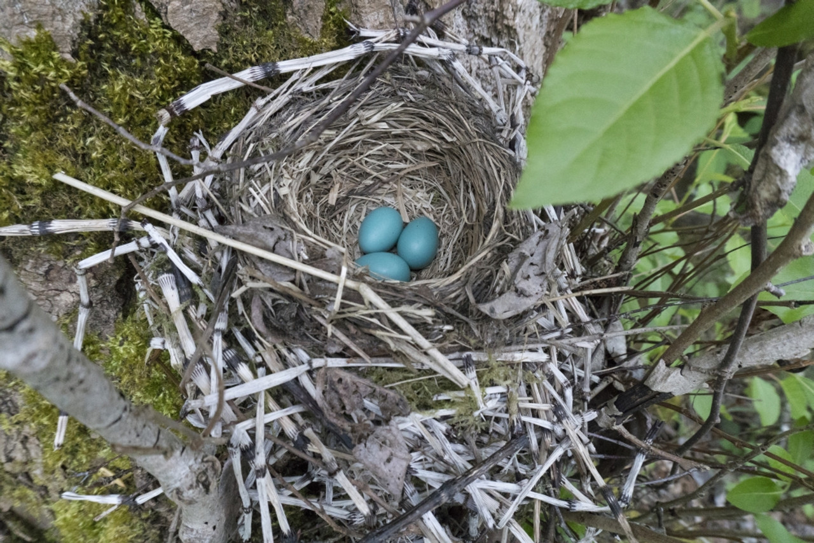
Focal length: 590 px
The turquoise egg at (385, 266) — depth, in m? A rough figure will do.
0.28
